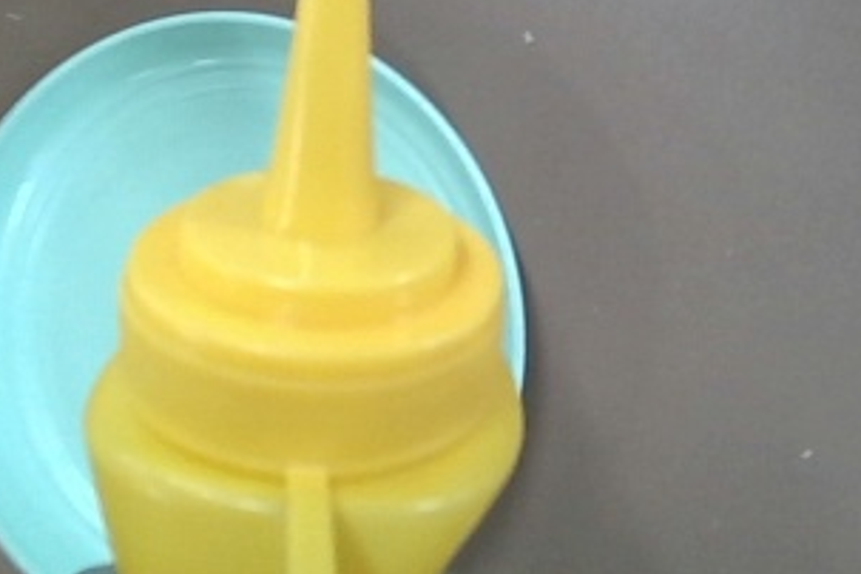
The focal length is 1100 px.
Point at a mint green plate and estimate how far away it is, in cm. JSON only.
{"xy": [152, 112], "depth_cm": 37.0}
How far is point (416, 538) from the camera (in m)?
0.10
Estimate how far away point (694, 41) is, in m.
0.34
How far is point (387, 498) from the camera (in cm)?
10.1
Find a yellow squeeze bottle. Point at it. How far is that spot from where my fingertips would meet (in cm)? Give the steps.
Where the fingertips would meet: pixel (324, 530), depth ≈ 16.4 cm
Yellow squeeze bottle: pixel (305, 410), depth ≈ 9.6 cm
Forward = object depth − fingertip depth = 9.6 − 16.4 = -6.8 cm
Right of the fingertips ≈ 0.3 cm
Down from the fingertips ≈ -3.5 cm
Total distance = √(forward² + right² + down²) = √((-6.8)² + 0.3² + (-3.5)²) = 7.7 cm
